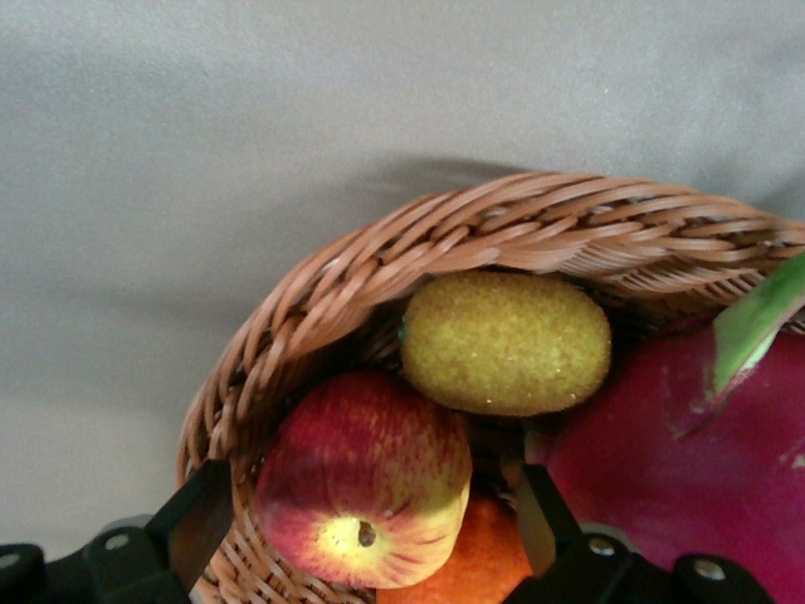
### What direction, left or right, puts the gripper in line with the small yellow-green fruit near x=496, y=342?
right

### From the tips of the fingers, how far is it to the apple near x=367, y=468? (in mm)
about 26 mm

